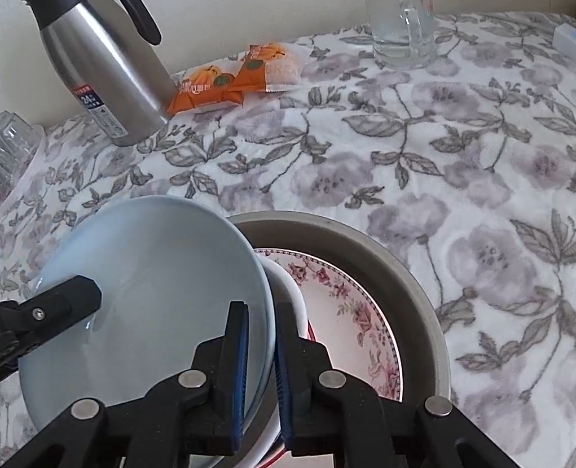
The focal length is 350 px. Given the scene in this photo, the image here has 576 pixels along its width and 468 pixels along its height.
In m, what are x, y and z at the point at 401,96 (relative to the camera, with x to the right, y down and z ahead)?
(0.125, -0.145, 0.337)

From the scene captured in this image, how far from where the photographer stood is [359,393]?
7.3 centimetres

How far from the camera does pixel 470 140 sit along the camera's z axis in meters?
0.284

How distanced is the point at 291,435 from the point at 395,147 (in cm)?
29.4

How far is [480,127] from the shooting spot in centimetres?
29.7

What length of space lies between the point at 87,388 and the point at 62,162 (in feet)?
1.648

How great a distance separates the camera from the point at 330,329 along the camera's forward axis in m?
0.215

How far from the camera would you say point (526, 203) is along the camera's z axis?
24.5 cm

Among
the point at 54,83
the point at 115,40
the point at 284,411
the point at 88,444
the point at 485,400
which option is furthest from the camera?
the point at 54,83

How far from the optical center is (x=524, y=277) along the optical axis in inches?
8.69

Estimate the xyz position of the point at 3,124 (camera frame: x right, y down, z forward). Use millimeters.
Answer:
(-550, -211, 481)

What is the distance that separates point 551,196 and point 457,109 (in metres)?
0.133

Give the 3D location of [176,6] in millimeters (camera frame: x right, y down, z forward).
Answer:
(-166, -354, 435)

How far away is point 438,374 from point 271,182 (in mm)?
234

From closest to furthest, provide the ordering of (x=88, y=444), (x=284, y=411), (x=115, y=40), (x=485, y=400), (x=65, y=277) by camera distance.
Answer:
(x=88, y=444)
(x=284, y=411)
(x=65, y=277)
(x=485, y=400)
(x=115, y=40)

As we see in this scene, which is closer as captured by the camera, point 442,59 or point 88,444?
point 88,444

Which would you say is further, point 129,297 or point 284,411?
point 129,297

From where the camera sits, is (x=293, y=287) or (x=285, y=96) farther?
(x=285, y=96)

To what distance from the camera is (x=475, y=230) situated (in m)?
0.252

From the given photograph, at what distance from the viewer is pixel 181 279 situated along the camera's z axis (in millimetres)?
141

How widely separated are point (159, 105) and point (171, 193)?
151 mm

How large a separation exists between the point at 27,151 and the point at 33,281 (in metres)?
0.327

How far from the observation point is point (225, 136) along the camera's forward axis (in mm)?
370
